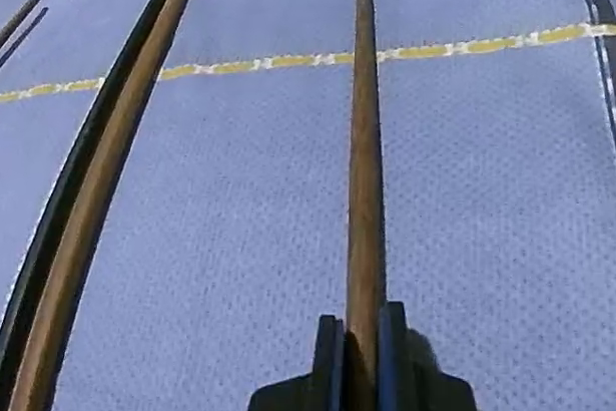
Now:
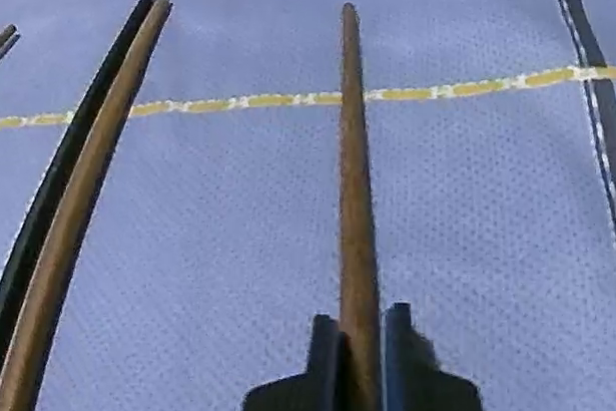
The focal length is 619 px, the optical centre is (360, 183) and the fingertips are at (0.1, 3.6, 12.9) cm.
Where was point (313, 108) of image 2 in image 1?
[332, 67]
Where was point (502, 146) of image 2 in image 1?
[511, 99]
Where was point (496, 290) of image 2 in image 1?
[503, 231]
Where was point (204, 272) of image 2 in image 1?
[226, 217]
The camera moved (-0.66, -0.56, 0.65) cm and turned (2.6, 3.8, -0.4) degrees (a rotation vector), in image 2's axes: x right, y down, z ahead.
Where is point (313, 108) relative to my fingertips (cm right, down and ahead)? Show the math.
Match in image 1: (332, 67)
Lens distortion: small
Corrected for the turn = (332, 67) rotated by (-2.6, -3.8, 0.4) degrees = (292, 95)
Shift in x = 292 - 313 = -21 px
Pixels from centre = 292 - 360 = -68 px
Depth = (focal length · move right - pixels from centre · move ahead) / shift = (619 · (-0.66) - (-68) · 0.65) / (-21) = (-408.54 - (-44.2)) / (-21) = -364.34 / (-21) = 17.3 cm
Right of the camera = (x - centre x) · depth / focal length = (313 - 360) · 17.3 / 619 = -1.3 cm
Down from the camera = (y - centre y) · depth / focal length = (108 - 183) · 17.3 / 619 = -2.1 cm
From the fingertips = (right, down, depth) - fingertips = (-1.3, -2.1, 17.3) - (0.1, 3.6, 12.9) = (-1.4, -5.7, 4.4) cm
Between the fingers? no
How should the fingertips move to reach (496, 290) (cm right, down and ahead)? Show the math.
Match in image 1: (503, 231)
Lens distortion: small
Corrected for the turn = (503, 231) rotated by (-2.6, -3.8, 0.4) degrees = (460, 259)
Shift in x = 460 - 496 = -36 px
Pixels from centre = 460 - 360 = 100 px
Depth = (focal length · move right - pixels from centre · move ahead) / shift = (619 · (-0.66) - 100 · 0.65) / (-36) = (-408.54 - 65) / (-36) = -473.54 / (-36) = 13.2 cm
Right of the camera = (x - centre x) · depth / focal length = (496 - 360) · 13.2 / 619 = 2.9 cm
Down from the camera = (y - centre y) · depth / focal length = (290 - 183) · 13.2 / 619 = 2.3 cm
From the fingertips = (right, down, depth) - fingertips = (2.9, 2.3, 13.2) - (0.1, 3.6, 12.9) = (2.8, -1.3, 0.3) cm
Between the fingers? maybe
